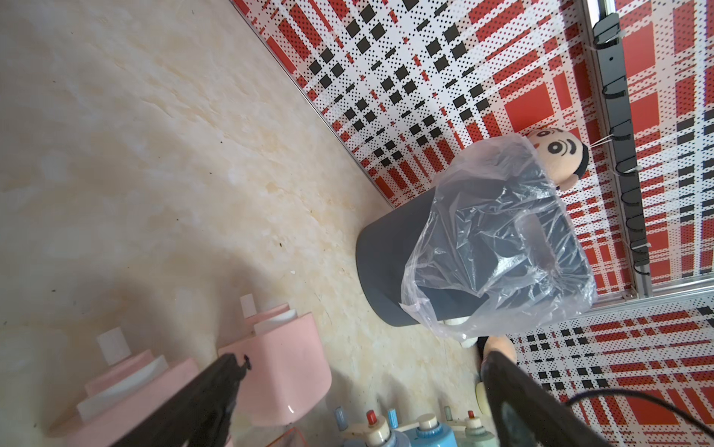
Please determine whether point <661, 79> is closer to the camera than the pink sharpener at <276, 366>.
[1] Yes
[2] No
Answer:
2
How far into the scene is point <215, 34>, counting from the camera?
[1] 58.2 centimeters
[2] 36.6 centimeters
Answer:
2
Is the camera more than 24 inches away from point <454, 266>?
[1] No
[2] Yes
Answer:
1
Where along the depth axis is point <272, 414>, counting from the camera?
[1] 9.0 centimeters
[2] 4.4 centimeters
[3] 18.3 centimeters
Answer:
3
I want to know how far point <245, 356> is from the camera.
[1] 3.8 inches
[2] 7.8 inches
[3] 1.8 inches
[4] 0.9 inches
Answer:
2
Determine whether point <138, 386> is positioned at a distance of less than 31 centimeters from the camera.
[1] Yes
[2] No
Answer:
1
